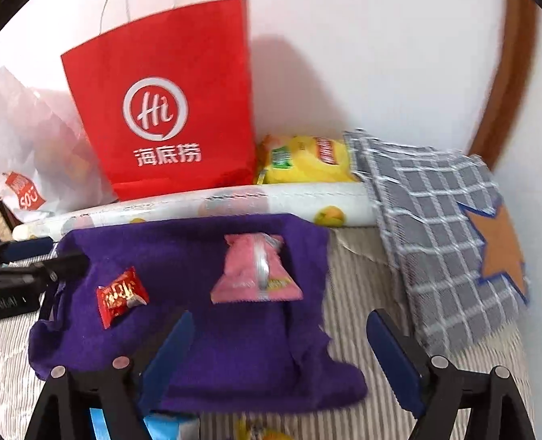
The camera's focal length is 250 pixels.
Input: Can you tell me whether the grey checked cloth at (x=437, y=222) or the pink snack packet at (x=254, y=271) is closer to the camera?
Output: the pink snack packet
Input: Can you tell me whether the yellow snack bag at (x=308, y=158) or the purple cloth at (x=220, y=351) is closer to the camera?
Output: the purple cloth
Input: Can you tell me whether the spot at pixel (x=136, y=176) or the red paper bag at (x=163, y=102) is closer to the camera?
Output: the red paper bag at (x=163, y=102)
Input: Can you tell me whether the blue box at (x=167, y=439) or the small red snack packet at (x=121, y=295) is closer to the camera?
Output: the blue box
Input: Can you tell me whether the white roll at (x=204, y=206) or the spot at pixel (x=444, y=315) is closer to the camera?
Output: the spot at pixel (x=444, y=315)
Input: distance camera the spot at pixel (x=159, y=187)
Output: around 32.8 centimetres
